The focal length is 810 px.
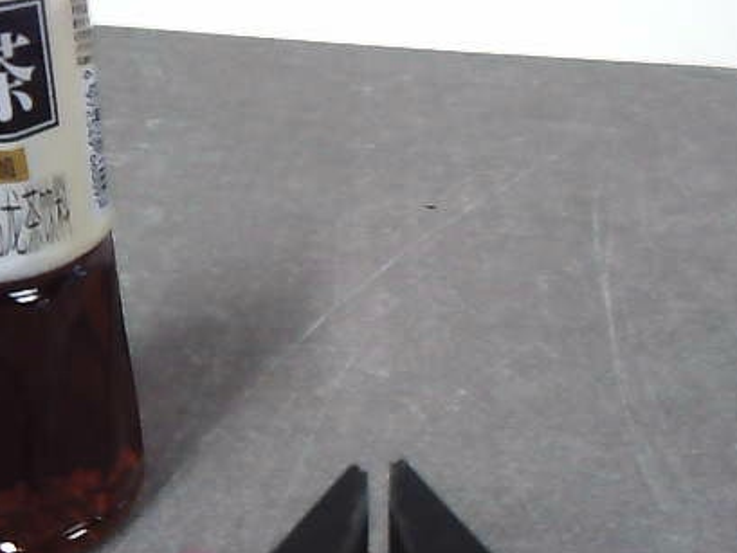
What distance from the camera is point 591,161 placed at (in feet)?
1.727

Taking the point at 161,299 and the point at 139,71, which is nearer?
the point at 161,299

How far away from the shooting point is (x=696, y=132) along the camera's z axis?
584 millimetres

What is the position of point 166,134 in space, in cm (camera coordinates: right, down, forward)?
(-12.5, -8.8, 50.6)

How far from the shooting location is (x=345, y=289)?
1.241 feet

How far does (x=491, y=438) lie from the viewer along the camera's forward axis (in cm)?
30.2

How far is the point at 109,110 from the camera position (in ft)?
1.733

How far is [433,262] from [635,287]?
0.100 m

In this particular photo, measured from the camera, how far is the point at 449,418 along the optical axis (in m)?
0.309

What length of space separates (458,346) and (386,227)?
0.342 feet

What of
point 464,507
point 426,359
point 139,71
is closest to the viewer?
point 464,507

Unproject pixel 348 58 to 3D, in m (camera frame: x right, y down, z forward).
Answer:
(-0.016, -0.177, 0.663)

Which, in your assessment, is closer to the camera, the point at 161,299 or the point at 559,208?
the point at 161,299

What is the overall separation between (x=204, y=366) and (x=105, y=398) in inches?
3.69

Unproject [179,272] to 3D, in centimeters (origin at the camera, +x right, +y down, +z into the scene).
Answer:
(-8.8, -0.2, 37.8)

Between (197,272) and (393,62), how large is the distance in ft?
1.142

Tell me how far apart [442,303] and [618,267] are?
0.103m

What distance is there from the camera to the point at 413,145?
1.726 ft

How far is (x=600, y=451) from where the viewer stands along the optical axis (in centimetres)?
30.0

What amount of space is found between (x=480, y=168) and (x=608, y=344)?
180mm

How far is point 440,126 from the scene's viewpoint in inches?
21.81

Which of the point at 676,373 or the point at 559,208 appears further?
the point at 559,208

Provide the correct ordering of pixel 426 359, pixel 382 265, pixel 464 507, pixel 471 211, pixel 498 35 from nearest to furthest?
pixel 464 507
pixel 426 359
pixel 382 265
pixel 471 211
pixel 498 35
